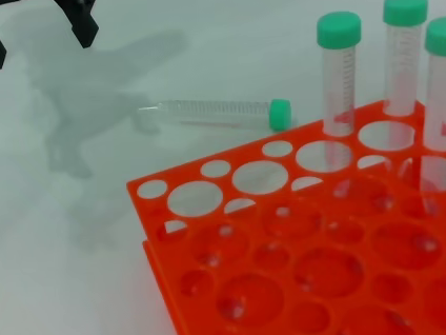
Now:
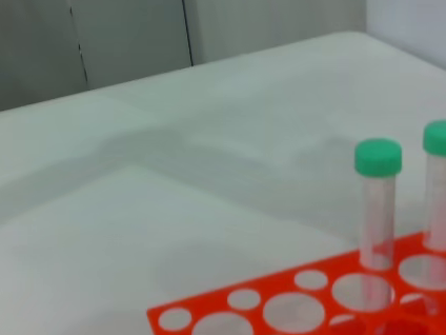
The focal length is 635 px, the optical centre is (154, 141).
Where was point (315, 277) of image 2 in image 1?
[281, 146]
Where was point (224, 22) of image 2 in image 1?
out of view
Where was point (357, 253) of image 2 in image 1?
[320, 123]
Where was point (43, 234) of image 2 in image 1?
[31, 125]
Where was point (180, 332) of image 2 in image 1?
[156, 199]
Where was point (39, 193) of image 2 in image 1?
[25, 87]
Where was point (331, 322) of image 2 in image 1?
[294, 184]
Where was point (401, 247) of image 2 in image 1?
[361, 114]
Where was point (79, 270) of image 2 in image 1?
[67, 156]
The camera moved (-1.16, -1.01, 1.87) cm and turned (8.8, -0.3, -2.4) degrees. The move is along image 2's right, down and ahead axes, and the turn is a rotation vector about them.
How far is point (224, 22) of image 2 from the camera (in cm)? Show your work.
Match in image 1: out of view, so can't triangulate
Depth ≈ 129.6 cm
